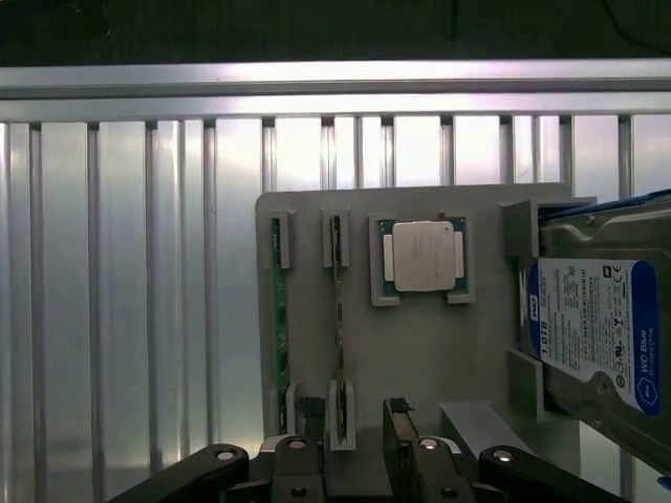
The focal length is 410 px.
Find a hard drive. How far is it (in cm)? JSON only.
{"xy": [598, 285], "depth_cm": 18.2}
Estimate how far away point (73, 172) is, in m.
0.276
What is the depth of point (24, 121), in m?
0.276
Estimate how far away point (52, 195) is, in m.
0.276
